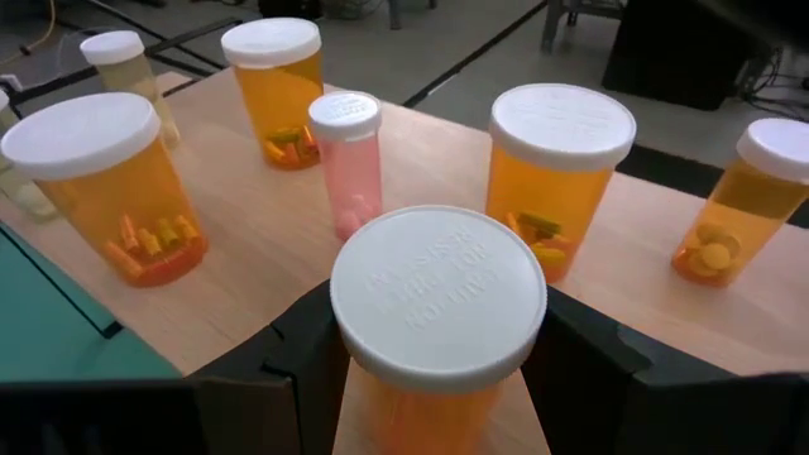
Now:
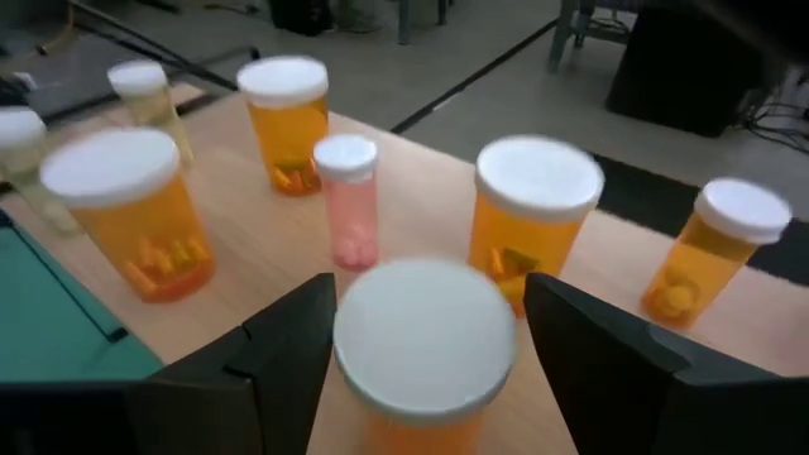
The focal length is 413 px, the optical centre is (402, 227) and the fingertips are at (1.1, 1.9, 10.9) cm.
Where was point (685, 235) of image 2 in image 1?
[719, 190]
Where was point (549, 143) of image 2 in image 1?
[569, 87]
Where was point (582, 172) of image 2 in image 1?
[610, 115]
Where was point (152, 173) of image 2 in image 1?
[128, 138]
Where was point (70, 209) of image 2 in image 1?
[37, 182]
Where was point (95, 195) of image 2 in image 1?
[63, 163]
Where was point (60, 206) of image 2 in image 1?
[31, 186]
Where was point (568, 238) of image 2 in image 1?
[597, 191]
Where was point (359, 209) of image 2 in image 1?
[361, 173]
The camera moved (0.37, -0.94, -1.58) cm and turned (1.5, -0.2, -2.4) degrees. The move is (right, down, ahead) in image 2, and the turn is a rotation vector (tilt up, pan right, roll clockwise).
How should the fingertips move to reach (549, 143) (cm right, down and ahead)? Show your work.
In image 1: (569, 87)
Lens distortion: small
Corrected for the turn = (569, 87) rotated by (-1.5, 0.2, 2.4) degrees = (575, 106)
Shift in y = 106 - 143 = -37 px
Pixels from centre = 106 - 227 = -121 px
Depth = (focal length · move down - pixels from centre · move ahead) / shift = (413 · (-0.94) - (-121) · (-1.58)) / (-37) = (-388.22 - 191.18) / (-37) = -579.4 / (-37) = 15.7 cm
Right of the camera = (x - centre x) · depth / focal length = (549 - 402) · 15.7 / 413 = 5.6 cm
Down from the camera = (y - centre y) · depth / focal length = (143 - 227) · 15.7 / 413 = -3.2 cm
From the fingertips = (right, down, depth) - fingertips = (5.6, -3.2, 15.7) - (1.1, 1.9, 10.9) = (4.5, -5.1, 4.8) cm
Between the fingers? no
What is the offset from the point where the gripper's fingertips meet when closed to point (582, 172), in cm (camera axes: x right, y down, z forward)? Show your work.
In image 1: (610, 115)
Lens distortion: small
Corrected for the turn = (610, 115) rotated by (-1.5, 0.2, 2.4) degrees = (615, 135)
Shift in y = 135 - 172 = -37 px
Pixels from centre = 135 - 227 = -92 px
Depth = (focal length · move down - pixels from centre · move ahead) / shift = (413 · (-0.94) - (-92) · (-1.58)) / (-37) = (-388.22 - 145.36) / (-37) = -533.58 / (-37) = 14.4 cm
Right of the camera = (x - centre x) · depth / focal length = (582 - 402) · 14.4 / 413 = 6.3 cm
Down from the camera = (y - centre y) · depth / focal length = (172 - 227) · 14.4 / 413 = -1.9 cm
From the fingertips = (right, down, depth) - fingertips = (6.3, -1.9, 14.4) - (1.1, 1.9, 10.9) = (5.2, -3.8, 3.5) cm
Between the fingers? no
